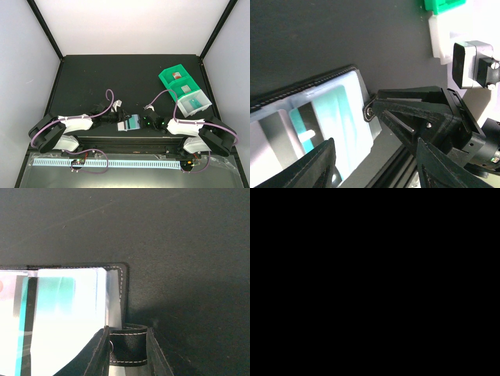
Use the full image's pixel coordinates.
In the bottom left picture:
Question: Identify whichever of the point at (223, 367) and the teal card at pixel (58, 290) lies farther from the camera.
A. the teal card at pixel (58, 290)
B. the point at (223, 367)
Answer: A

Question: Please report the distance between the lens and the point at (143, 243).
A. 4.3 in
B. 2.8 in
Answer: A

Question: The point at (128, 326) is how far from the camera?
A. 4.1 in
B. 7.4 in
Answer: A

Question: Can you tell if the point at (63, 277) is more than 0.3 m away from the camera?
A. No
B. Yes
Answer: A

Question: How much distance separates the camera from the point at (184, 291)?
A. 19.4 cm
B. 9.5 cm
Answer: B

